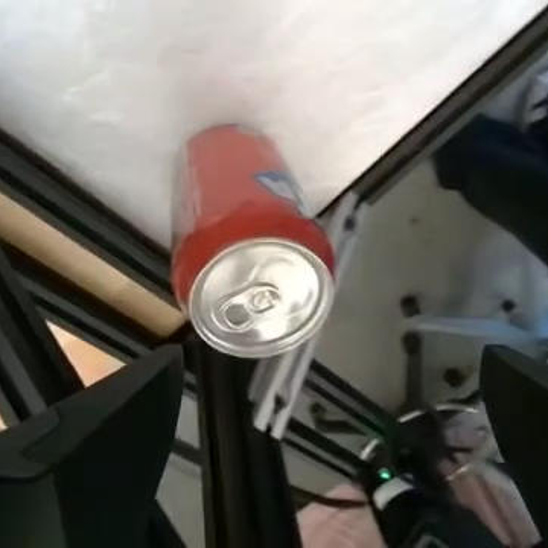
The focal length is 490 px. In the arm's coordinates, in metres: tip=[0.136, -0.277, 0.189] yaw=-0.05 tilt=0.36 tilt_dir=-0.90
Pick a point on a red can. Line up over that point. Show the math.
Red can: at (244, 244)
Going straight down, the gripper lands at: (214, 108)
Offset right in the image ≈ -0.005 m, ignoring height (the point only appears right of the landing spot because of the viewpoint)
Offset up in the image ≈ -0.015 m
Image right, in the arm's axes = (cos(yaw), sin(yaw)) = (cos(-0.05), sin(-0.05)) = (0.999, -0.050)
Image up, in the arm's axes = (-sin(yaw), cos(yaw)) = (0.050, 0.999)
Move = offset right × image right + offset up × image up = -0.005 × (0.999, -0.050) + (-0.015) × (0.050, 0.999) = (-0.006, -0.015) m
New position = tip + move = (0.136, -0.277) + (-0.006, -0.015) = (0.130, -0.292) m
Distance to move = √((-0.006)² + (-0.015)²) = 0.016 m
Lined up before the move (within 0.02 m)? 0.016 < 0.02, so yes
